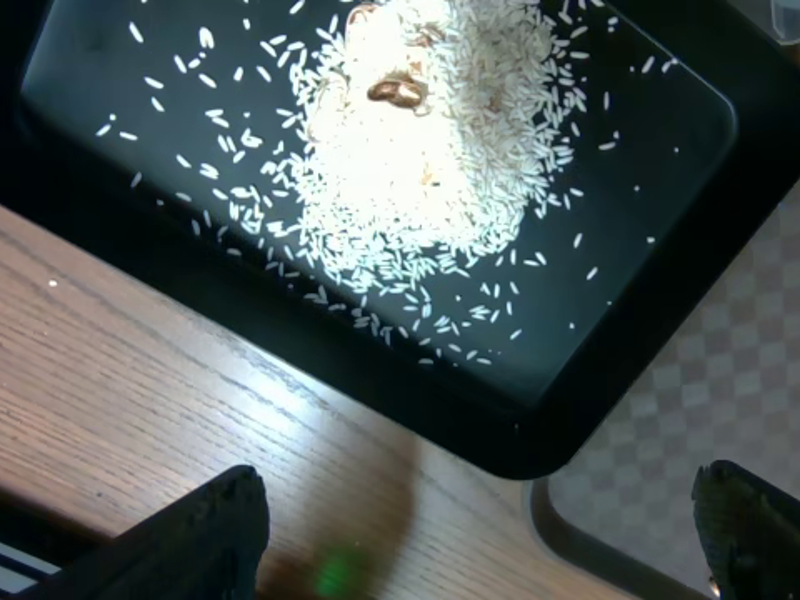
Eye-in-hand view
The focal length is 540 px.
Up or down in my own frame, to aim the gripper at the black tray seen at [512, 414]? Go down.
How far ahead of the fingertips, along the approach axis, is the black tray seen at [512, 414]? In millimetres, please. 134 millimetres in the pointing direction.
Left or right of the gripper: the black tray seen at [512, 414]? Right, no doubt.
